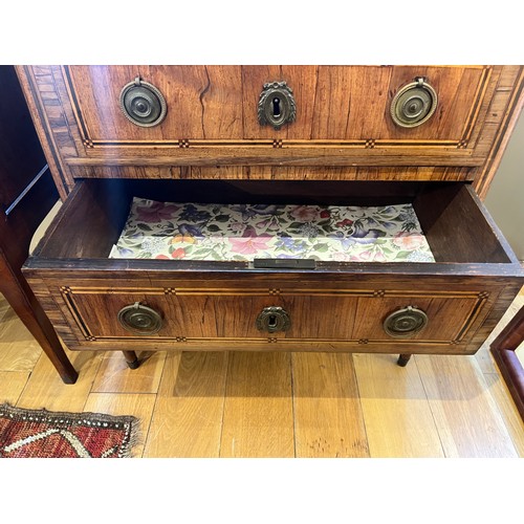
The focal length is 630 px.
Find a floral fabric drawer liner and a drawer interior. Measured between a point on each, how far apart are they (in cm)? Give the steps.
Floral fabric drawer liner: pixel (273, 233), depth ≈ 100.6 cm
Drawer interior: pixel (428, 200), depth ≈ 99.6 cm
Gap across the image ≈ 24.8 cm
Depth gap = 100.6 - 99.6 = 1.0 cm
Total distance = √(gap across the image² + depth gap²) = √(24.8² + 1.0²) = 24.8 cm
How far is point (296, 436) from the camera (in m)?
1.013
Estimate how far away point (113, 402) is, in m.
1.056
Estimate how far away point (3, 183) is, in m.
0.898
